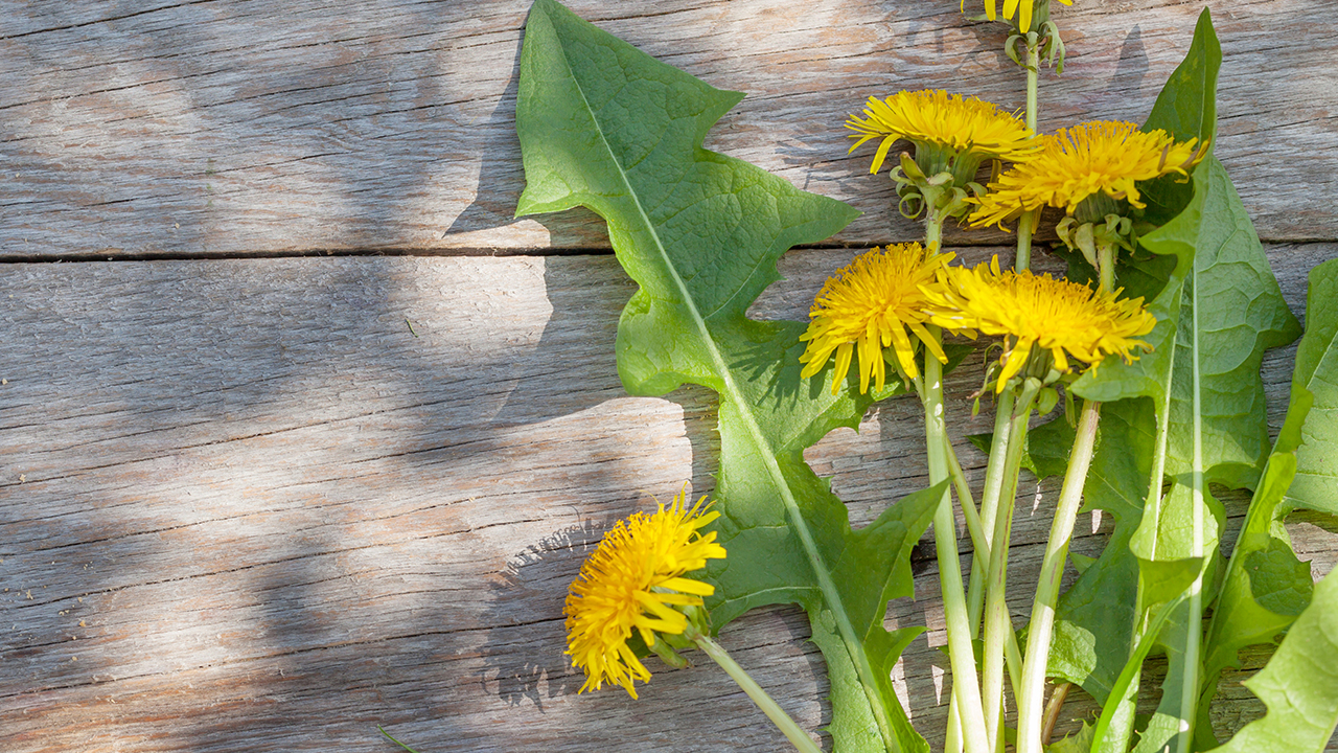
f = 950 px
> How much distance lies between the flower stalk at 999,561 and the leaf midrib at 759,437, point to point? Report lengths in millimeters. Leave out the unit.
45
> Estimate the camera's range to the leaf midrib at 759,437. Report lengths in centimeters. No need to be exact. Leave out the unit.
17
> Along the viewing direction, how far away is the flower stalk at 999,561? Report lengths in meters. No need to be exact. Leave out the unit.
0.16
